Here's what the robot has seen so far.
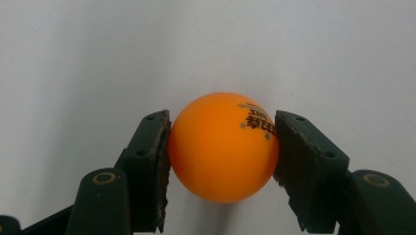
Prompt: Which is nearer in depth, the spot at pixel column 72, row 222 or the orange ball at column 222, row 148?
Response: spot at pixel column 72, row 222

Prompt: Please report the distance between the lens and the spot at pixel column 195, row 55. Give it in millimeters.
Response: 149

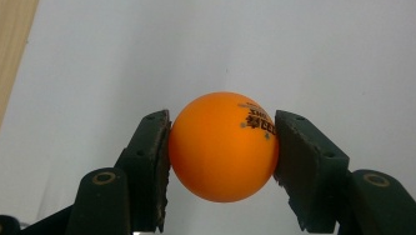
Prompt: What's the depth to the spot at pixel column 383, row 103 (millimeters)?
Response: 247

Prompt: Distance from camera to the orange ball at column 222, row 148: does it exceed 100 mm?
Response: No

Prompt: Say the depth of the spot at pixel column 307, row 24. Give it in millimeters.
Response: 268

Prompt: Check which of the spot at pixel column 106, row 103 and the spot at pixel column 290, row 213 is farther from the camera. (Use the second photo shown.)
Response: spot at pixel column 106, row 103

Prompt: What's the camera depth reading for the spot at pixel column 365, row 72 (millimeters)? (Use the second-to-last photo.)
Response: 140

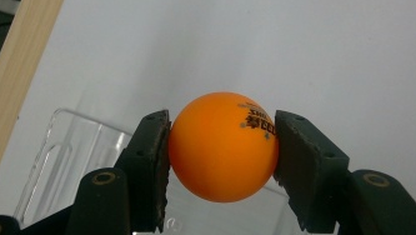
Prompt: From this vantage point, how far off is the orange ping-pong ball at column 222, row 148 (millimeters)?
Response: 76

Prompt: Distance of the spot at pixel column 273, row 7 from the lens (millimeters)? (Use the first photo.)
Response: 147

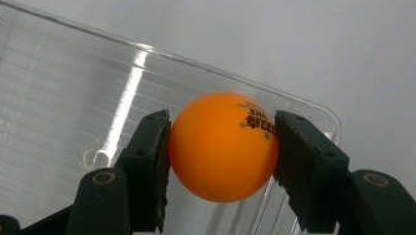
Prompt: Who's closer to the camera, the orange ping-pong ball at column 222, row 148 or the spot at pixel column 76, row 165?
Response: orange ping-pong ball at column 222, row 148

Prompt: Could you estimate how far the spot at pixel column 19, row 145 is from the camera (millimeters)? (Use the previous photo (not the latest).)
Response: 354

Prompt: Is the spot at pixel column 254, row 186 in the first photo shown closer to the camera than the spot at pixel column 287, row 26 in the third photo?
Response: Yes

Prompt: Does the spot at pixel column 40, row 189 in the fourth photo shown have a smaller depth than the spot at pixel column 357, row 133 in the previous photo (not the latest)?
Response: Yes

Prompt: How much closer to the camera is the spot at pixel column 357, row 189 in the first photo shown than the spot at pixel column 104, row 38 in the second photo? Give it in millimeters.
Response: 245

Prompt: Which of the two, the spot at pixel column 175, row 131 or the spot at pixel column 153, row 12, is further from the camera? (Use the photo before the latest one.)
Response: spot at pixel column 153, row 12

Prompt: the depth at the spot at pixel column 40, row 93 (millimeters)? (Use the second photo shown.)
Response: 315

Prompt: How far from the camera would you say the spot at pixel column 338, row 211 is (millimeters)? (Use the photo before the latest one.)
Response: 72

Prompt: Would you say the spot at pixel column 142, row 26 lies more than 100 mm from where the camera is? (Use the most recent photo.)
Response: Yes

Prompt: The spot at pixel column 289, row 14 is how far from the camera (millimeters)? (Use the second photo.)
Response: 273

